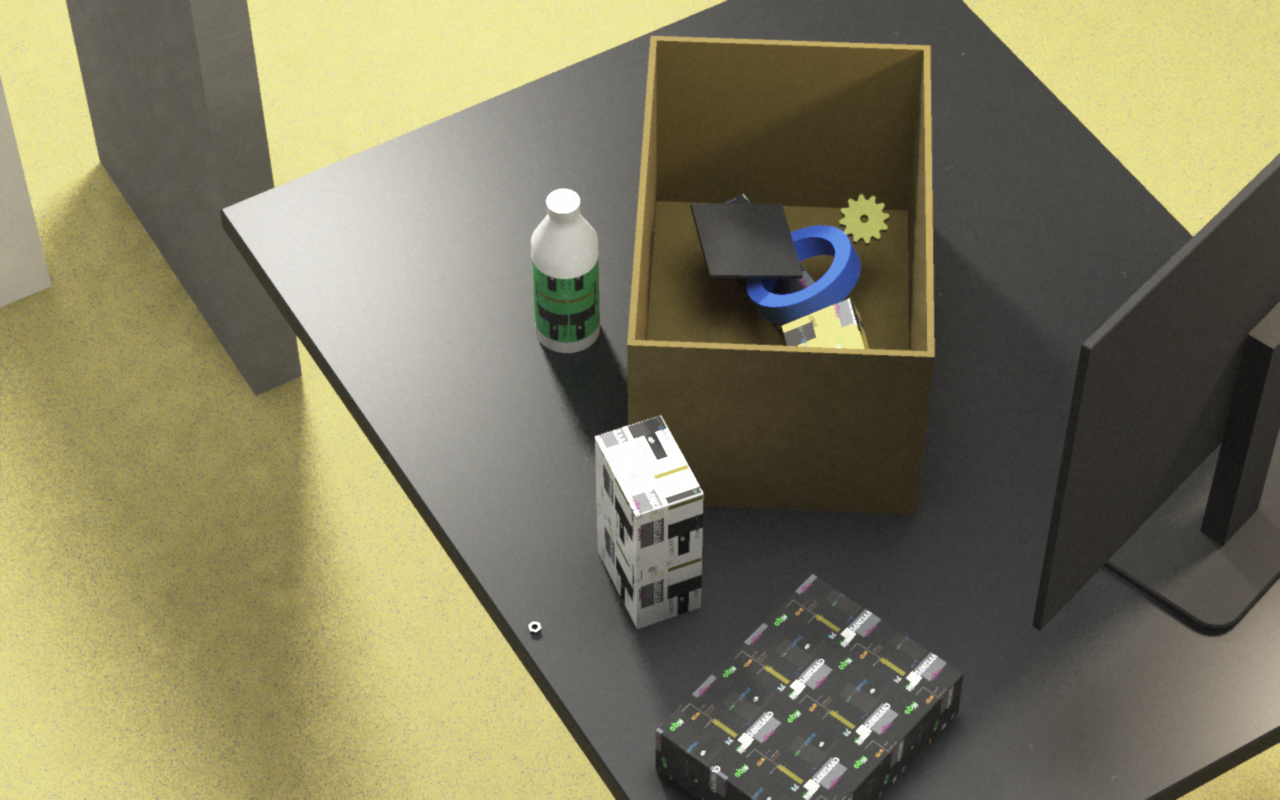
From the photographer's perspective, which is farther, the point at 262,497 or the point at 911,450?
the point at 262,497

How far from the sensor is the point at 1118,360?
215.5cm

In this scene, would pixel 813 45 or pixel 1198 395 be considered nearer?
pixel 1198 395

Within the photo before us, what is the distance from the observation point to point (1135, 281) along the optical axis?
2787 mm

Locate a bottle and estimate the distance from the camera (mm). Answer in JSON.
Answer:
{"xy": [565, 276], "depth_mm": 2649}

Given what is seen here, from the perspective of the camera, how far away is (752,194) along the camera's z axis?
2839 millimetres

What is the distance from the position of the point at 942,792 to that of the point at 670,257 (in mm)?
645

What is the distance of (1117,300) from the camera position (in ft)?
9.094

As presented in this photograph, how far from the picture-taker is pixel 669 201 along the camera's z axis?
2.853 m

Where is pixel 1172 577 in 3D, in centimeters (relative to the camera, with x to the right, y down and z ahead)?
(47.0, 15.7, 255.1)

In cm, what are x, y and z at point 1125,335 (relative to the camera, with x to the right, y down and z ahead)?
(35.9, -4.8, 213.7)

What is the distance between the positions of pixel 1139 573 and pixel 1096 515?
0.254 m

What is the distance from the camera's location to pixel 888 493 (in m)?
2.587

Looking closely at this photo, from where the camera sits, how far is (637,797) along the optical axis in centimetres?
242.1

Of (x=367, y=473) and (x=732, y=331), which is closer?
(x=732, y=331)

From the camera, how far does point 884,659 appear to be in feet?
7.992

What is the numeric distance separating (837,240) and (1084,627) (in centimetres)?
43.3

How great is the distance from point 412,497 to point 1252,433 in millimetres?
756

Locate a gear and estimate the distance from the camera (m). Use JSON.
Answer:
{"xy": [866, 211], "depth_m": 2.692}
